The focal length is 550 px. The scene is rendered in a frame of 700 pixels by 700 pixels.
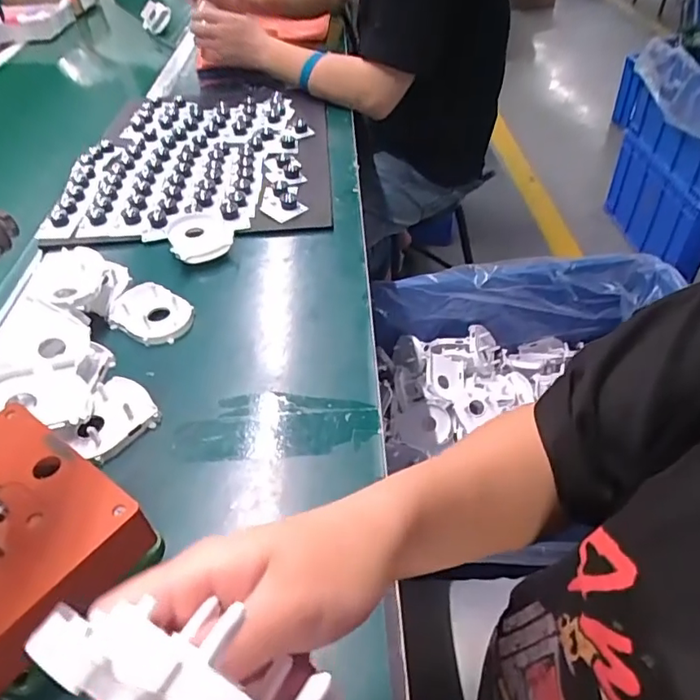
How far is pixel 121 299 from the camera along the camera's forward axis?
57.0 centimetres

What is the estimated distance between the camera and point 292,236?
66.8 centimetres

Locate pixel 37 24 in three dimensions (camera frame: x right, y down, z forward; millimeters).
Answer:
(-682, -713, 1207)

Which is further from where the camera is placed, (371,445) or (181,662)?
(371,445)

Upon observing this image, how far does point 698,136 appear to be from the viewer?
1.27 m

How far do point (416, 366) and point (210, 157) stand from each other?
0.43m

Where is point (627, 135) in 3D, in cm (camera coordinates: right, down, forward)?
(77.3, -59.6, 153.4)

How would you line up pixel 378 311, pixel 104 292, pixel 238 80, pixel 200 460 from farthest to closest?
pixel 238 80
pixel 378 311
pixel 104 292
pixel 200 460

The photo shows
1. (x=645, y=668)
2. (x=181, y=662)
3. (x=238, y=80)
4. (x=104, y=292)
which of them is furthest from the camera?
(x=238, y=80)

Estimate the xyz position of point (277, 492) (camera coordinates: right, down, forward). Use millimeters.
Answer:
(-56, 109, 422)

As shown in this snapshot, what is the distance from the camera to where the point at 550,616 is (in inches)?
11.18

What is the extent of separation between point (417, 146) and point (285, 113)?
31.8cm

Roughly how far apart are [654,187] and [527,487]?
4.722 ft

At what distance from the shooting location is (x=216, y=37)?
0.93 m

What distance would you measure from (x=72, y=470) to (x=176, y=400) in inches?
5.39

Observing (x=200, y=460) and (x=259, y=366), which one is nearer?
(x=200, y=460)

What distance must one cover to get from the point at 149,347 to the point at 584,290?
631 mm

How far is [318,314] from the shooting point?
0.56 metres

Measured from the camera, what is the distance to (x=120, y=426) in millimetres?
462

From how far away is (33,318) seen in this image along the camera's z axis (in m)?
0.50

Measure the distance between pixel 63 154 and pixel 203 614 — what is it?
66.84 inches

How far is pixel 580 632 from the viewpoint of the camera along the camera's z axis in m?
0.24

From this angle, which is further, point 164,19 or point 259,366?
point 164,19
